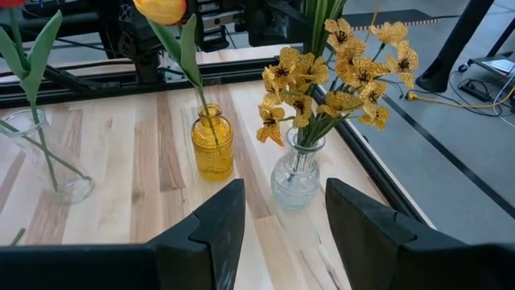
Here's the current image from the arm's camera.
Getting the TCP in line with the green leaf located at (40,51) takes 23.6 centimetres to the left and 5.4 centimetres up.
Along where the gripper points, the separation between its tips and the green stem located at (29,139) is 20.6 centimetres.
Centering the tool tip on the amber vase located at (213,156) calls for a sideways translation of 8.4 centimetres to the left.
